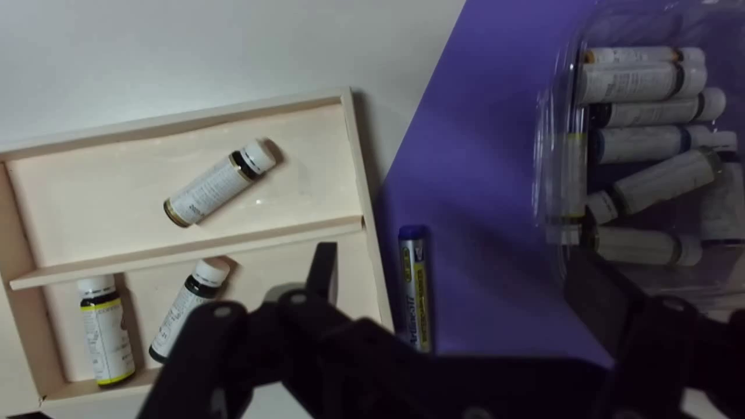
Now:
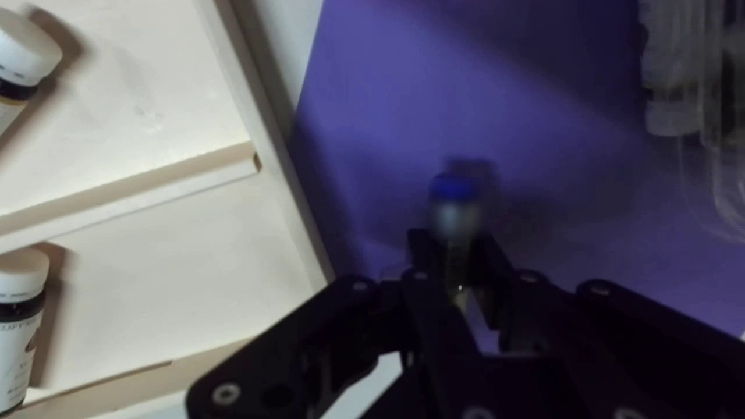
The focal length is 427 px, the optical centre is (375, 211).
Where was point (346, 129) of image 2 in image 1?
[408, 216]
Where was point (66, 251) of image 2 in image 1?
[237, 264]
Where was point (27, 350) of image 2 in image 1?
hidden
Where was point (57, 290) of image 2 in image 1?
[224, 287]
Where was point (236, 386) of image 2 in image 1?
on the gripper
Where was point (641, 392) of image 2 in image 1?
on the gripper
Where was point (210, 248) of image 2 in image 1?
hidden
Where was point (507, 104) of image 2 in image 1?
[500, 214]
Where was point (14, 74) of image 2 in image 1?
[256, 167]
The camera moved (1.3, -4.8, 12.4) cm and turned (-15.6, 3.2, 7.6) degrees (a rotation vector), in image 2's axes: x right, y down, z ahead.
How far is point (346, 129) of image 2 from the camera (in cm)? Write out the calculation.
In image 1: (408, 216)
Lens distortion: small
With the camera's turn undone = (408, 216) rotated by (15.6, -3.2, -7.6) degrees = (377, 95)
Parallax in y = 95 - 129 = -34 px
Pixels from centre = 95 - 211 = -116 px
Depth = (focal length × move down - pixels from centre × move ahead) / parallax = (427 × (-4.8) - (-116) × 12.4) / (-34) = (-2049.6 - (-1438.4)) / (-34) = -611.2 / (-34) = 18.0 cm
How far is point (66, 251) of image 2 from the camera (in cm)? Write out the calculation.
In image 1: (237, 264)
Lens distortion: small
With the camera's turn undone = (237, 264) rotated by (15.6, -3.2, -7.6) degrees = (211, 167)
Parallax in x = 211 - 66 = 145 px
Pixels from centre = 211 - 375 = -164 px
Depth = (focal length × move right - pixels from centre × move ahead) / parallax = (427 × 1.3 - (-164) × 12.4) / 145 = (555.1 - (-2033.6)) / 145 = 2588.7 / 145 = 17.9 cm
